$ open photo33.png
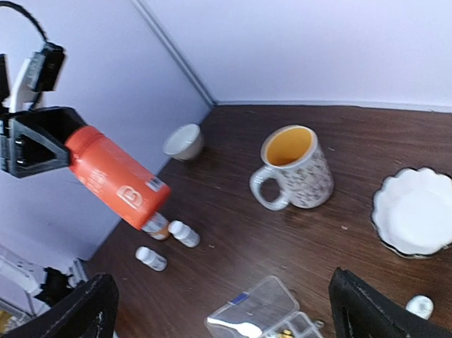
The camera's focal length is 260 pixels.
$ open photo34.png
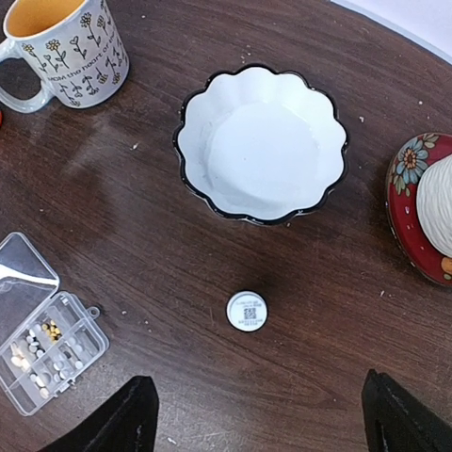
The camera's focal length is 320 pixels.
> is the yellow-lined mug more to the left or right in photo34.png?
Left
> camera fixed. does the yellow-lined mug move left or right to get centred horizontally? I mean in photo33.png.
Left
